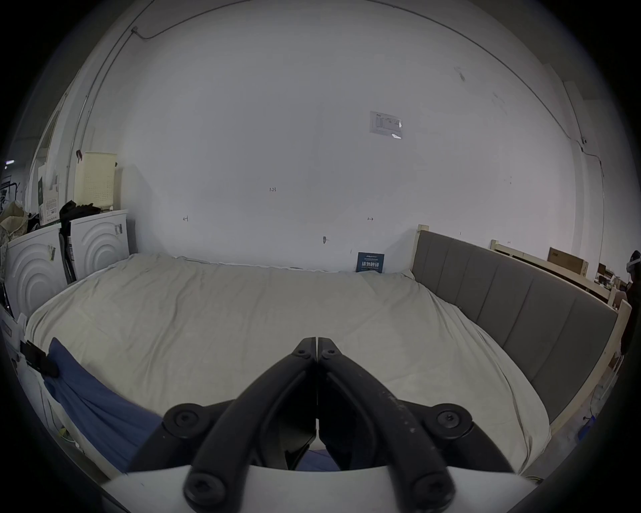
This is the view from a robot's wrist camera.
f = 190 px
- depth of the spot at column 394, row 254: 47.2 in
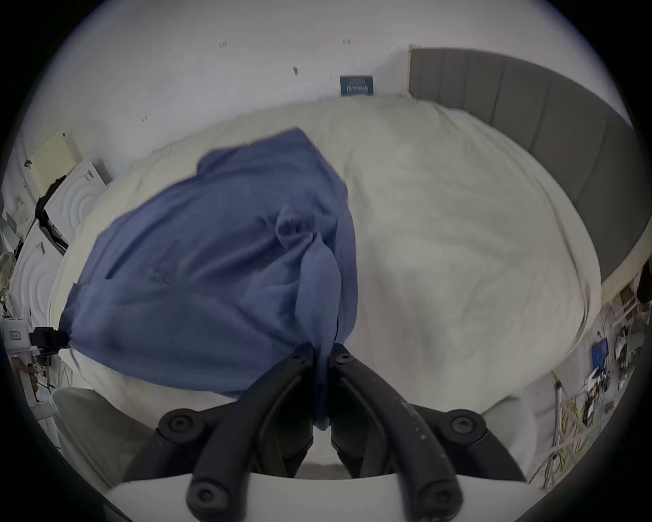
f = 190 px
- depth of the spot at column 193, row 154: 16.8 in
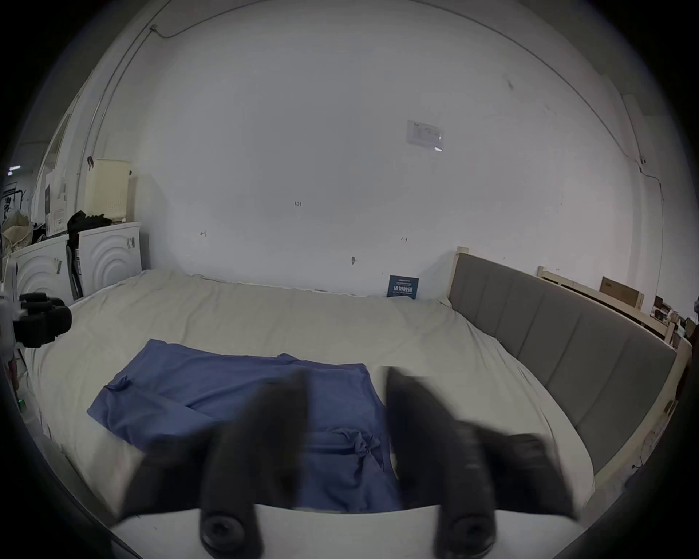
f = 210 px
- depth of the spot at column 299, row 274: 46.2 in
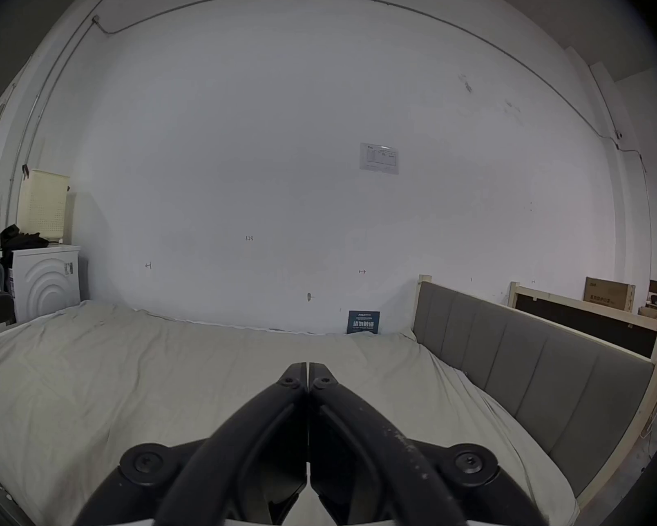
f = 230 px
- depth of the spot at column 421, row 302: 44.8 in
